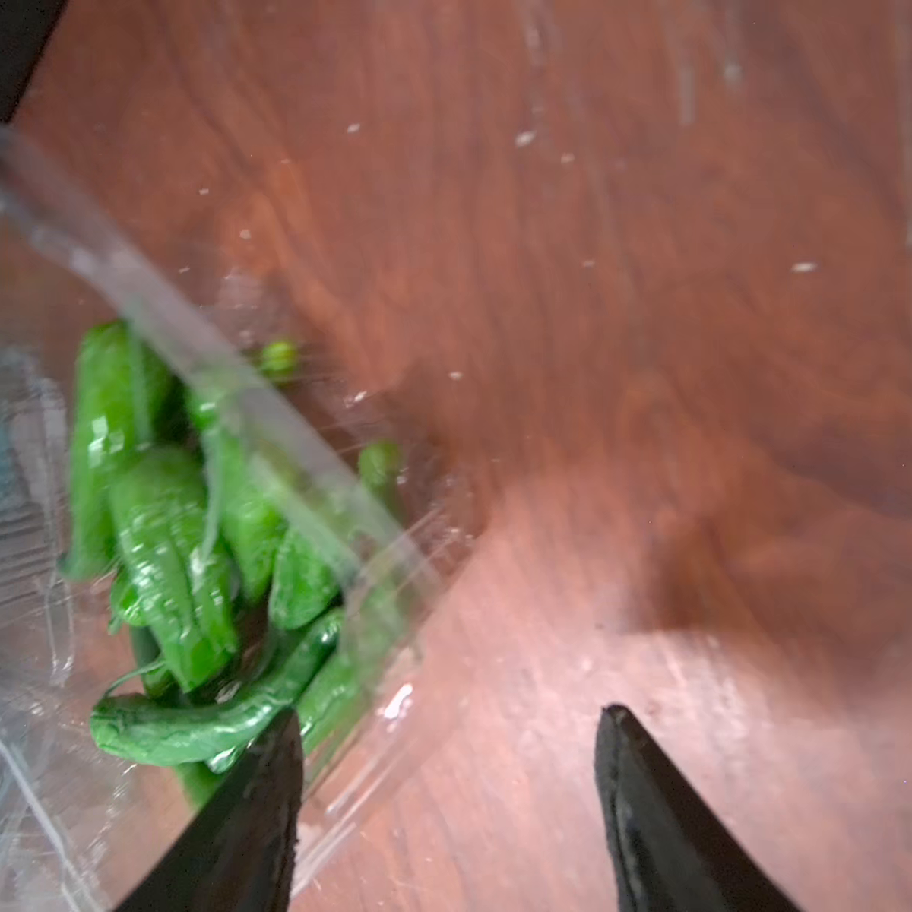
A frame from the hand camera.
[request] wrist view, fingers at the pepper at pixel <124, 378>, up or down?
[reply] up
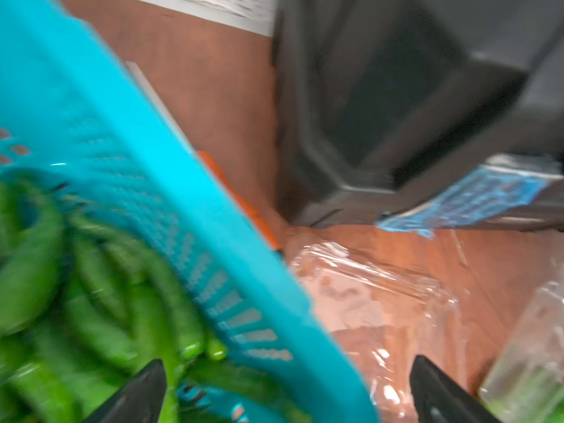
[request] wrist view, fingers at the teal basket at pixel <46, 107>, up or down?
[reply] up
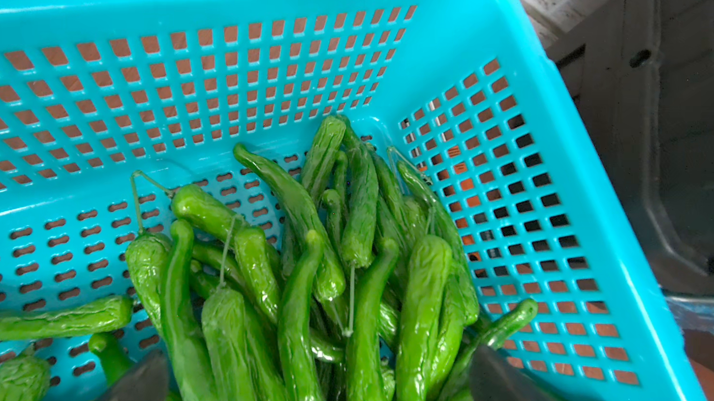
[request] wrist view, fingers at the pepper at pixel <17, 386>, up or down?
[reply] down
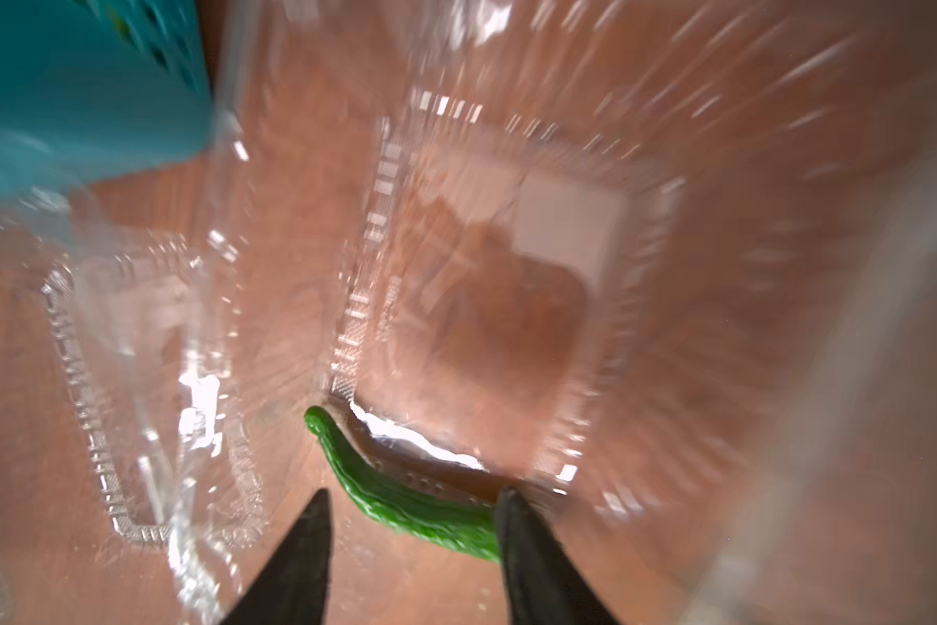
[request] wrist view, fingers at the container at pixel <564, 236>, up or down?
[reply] up
